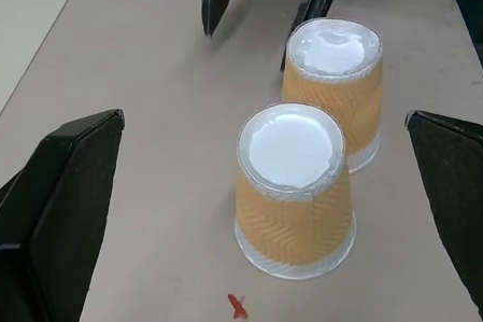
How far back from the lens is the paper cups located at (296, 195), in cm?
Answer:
18.7
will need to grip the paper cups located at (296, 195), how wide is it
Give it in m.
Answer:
0.058
